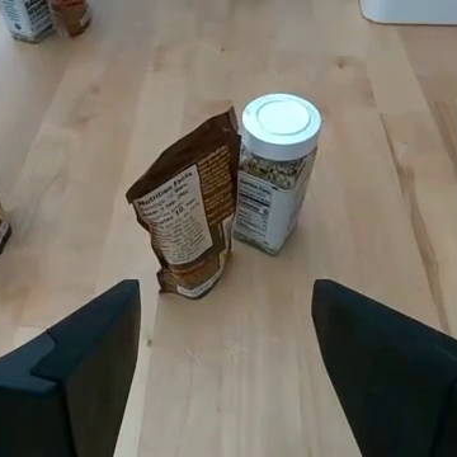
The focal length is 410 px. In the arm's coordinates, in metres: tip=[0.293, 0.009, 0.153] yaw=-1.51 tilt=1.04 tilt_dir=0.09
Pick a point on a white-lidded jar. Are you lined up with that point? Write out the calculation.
White-lidded jar: at (281, 121)
Where the gripper would land if lowered vertically: (219, 444)
Gap right in the image: about 0.040 m
Gap up in the image: about 0.139 m
Image right, in the arm's axes = (cos(yaw), sin(yaw)) = (cos(-1.51), sin(-1.51)) = (0.061, -0.998)
Image up, in the arm's axes = (-sin(yaw), cos(yaw)) = (0.998, 0.061)
Move = gap right * image right + gap up * image up = 0.040 * (0.061, -0.998) + 0.139 * (0.998, 0.061) = (0.141, -0.031) m
Target = tip + move = (0.293, 0.009) + (0.141, -0.031) = (0.434, -0.022) m
Length of the move = sqrt(0.141^2 + (-0.031)^2) = 0.144 m
Lined up (within 0.02 m)? 0.144 >= 0.02, so no
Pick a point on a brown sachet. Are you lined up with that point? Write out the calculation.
Brown sachet: at (182, 194)
Where the gripper would land if lowered vertically: (219, 444)
Gap right in the image: about -0.016 m
Gap up in the image: about 0.101 m
Image right, in the arm's axes = (cos(yaw), sin(yaw)) = (cos(-1.51), sin(-1.51)) = (0.061, -0.998)
Image up, in the arm's axes = (-sin(yaw), cos(yaw)) = (0.998, 0.061)
Move = gap right * image right + gap up * image up = -0.016 * (0.061, -0.998) + 0.101 * (0.998, 0.061) = (0.100, 0.022) m
Target = tip + move = (0.293, 0.009) + (0.100, 0.022) = (0.393, 0.031) m
Length of the move = sqrt(0.100^2 + 0.022^2) = 0.102 m
Lined up (within 0.02 m)? 0.102 >= 0.02, so no
